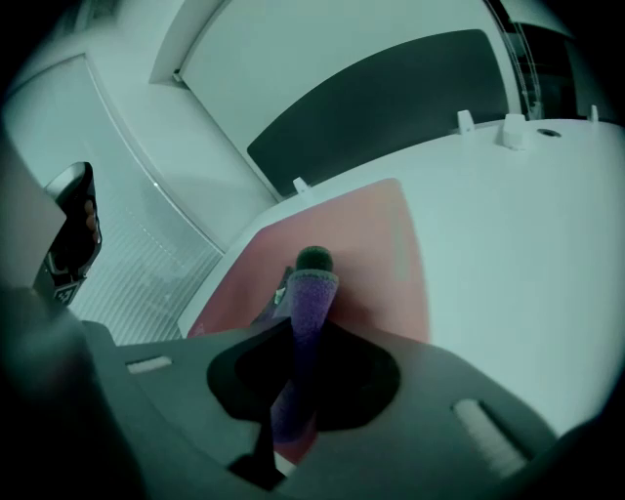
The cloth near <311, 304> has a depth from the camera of 0.086 m.
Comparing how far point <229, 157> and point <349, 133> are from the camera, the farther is point <229, 157>.
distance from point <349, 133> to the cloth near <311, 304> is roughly 0.453 m
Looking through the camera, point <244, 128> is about 0.587 m away.
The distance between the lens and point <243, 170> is 0.763 m.
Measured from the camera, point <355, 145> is 0.369 m away.
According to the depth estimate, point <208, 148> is 0.599 m from the camera.
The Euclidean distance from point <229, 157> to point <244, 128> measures 0.189 m.
